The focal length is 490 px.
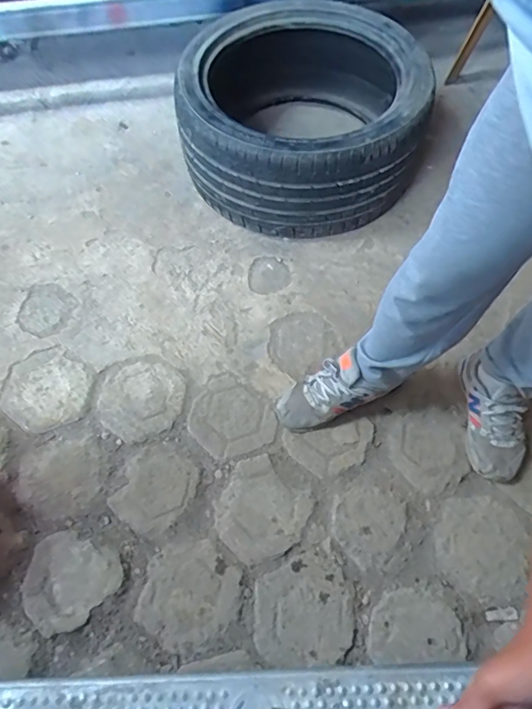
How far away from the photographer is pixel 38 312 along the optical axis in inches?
46.57

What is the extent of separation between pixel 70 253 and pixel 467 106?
1.29m

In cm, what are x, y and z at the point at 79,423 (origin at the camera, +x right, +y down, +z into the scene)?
(-39.6, 14.6, 103.2)

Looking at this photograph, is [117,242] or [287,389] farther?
[117,242]

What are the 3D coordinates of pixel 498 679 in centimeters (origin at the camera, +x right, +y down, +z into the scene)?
(16.5, 23.1, 34.6)

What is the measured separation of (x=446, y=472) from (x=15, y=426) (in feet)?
2.92

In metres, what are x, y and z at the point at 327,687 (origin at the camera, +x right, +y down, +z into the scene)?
(0.080, 0.431, 0.627)

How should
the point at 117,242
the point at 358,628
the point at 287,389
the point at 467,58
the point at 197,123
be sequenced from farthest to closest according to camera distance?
the point at 467,58
the point at 117,242
the point at 197,123
the point at 287,389
the point at 358,628

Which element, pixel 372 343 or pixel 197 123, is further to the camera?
pixel 197 123

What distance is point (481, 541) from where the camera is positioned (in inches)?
35.30

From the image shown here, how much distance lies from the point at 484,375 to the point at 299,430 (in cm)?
37.9

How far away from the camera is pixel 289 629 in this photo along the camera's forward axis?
2.732 ft

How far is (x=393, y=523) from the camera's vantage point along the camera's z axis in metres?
0.90

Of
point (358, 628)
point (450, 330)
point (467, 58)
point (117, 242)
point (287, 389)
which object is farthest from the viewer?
point (467, 58)

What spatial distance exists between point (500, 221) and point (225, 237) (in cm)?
84.3

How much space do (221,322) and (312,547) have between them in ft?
1.75

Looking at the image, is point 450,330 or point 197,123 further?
point 197,123

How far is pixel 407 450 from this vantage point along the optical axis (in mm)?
980

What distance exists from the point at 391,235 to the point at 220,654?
1012 mm

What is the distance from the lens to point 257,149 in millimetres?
1071

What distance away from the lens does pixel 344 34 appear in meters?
1.41

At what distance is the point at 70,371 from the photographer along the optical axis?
1093mm

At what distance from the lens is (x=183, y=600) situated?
85.4cm
